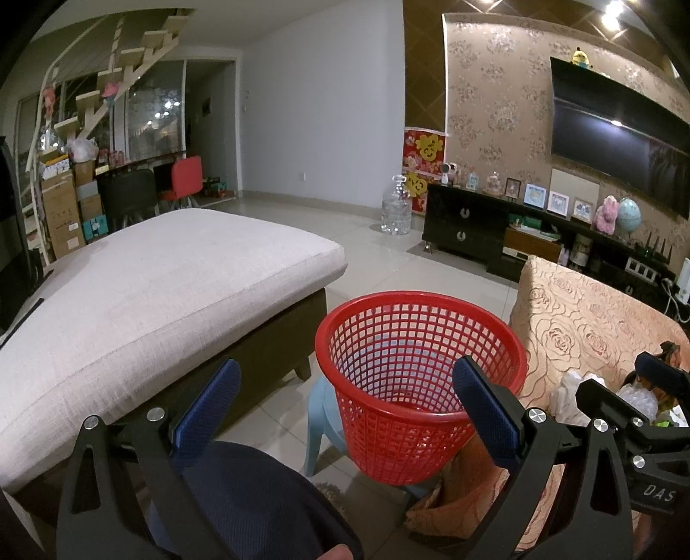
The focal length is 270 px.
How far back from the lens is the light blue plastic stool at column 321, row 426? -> Looks like 37.9 centimeters.
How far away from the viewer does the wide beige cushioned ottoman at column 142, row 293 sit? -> Maybe 35.7 centimeters.
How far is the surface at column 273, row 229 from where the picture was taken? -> Looks like 62.2 centimeters.
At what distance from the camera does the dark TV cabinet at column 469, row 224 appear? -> It's about 139.5 centimeters away.
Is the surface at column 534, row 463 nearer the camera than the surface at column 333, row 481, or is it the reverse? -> The surface at column 534, row 463 sits closer.
